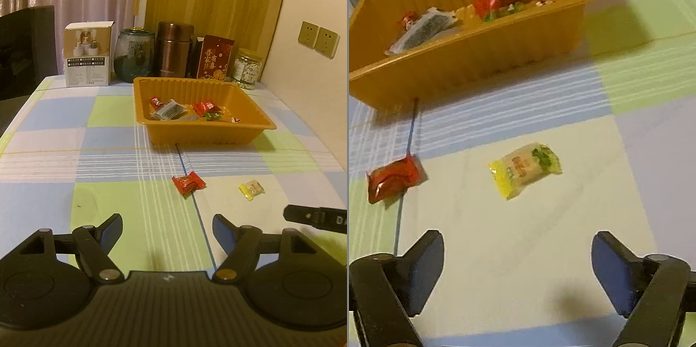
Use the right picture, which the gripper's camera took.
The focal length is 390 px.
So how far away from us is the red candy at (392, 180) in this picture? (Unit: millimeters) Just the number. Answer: 297
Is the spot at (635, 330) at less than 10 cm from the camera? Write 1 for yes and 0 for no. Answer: 1
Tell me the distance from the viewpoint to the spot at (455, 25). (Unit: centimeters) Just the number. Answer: 42.9
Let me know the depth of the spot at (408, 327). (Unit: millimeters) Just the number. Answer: 67
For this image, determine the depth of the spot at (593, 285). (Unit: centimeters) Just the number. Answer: 21.4
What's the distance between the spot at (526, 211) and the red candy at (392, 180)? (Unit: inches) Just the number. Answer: 4.4
